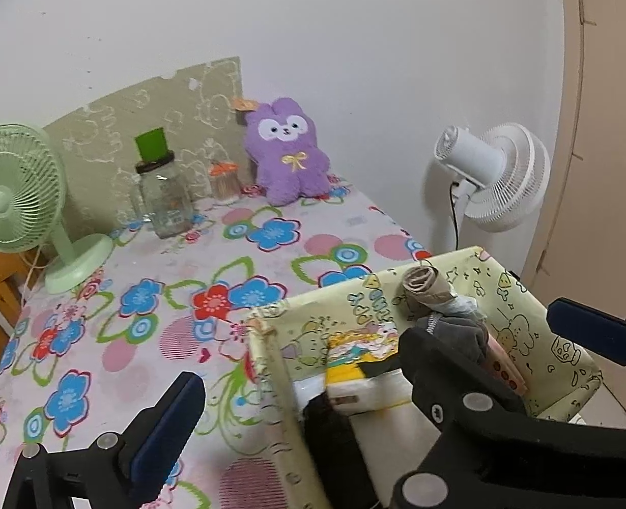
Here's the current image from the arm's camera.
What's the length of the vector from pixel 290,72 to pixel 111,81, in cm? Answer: Approximately 36 cm.
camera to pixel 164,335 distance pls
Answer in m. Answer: 0.33 m, roughly.
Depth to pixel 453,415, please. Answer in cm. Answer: Looks like 6 cm.
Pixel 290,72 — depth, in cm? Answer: It's about 57 cm away.
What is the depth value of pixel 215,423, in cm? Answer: Somewhere near 23 cm.
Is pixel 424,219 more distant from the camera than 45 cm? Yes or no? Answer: yes
